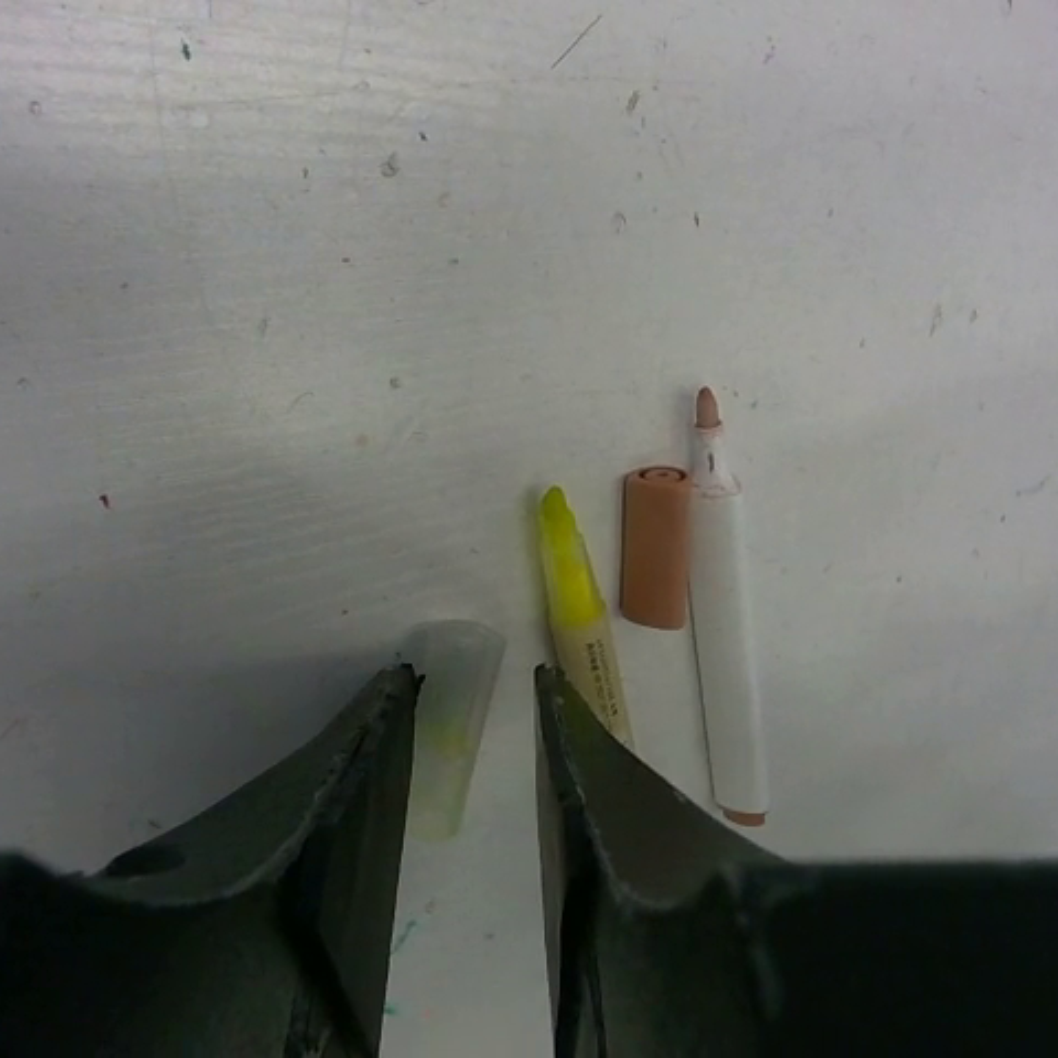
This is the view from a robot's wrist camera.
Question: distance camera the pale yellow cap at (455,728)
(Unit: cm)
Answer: approximately 16.0 cm

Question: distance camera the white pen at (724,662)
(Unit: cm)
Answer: approximately 18.7 cm

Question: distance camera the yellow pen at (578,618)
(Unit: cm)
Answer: approximately 16.0 cm

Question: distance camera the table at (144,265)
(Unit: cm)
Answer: approximately 10.9 cm

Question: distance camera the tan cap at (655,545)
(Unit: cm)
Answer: approximately 16.4 cm

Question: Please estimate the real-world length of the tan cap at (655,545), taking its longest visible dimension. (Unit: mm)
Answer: approximately 32 mm

